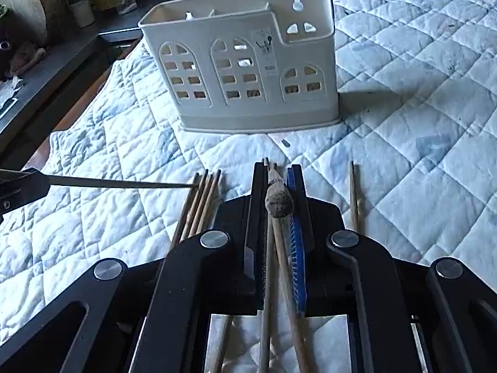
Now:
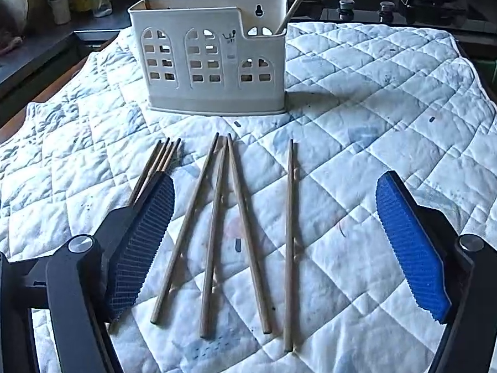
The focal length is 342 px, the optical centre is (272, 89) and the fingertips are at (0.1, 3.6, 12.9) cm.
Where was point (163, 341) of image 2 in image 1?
out of view
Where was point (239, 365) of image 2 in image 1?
out of view
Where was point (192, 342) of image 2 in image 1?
out of view
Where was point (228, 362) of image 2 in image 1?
out of view
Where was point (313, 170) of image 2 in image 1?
[379, 201]
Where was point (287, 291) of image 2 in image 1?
[353, 364]
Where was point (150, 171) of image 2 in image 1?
[189, 216]
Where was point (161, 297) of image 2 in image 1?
out of view
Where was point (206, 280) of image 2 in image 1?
[262, 353]
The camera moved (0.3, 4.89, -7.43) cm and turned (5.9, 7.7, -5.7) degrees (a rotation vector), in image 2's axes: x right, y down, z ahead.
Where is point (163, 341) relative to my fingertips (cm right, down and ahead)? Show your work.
In image 1: out of view, so can't triangulate
Depth ≈ 18.8 cm
Right of the camera ≈ -7.9 cm
Down from the camera ≈ 18.2 cm
Offset = (right, down, depth) - fingertips = (-7.9, 18.2, 18.8) - (0.1, 3.6, 12.9) = (-8.0, 14.6, 5.9) cm
Between the fingers? no
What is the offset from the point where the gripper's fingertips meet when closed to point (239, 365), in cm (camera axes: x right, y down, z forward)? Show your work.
In image 1: out of view, so can't triangulate
Depth ≈ 17.5 cm
Right of the camera ≈ -2.3 cm
Down from the camera ≈ 18.8 cm
Offset = (right, down, depth) - fingertips = (-2.3, 18.8, 17.5) - (0.1, 3.6, 12.9) = (-2.4, 15.2, 4.6) cm
Between the fingers? no
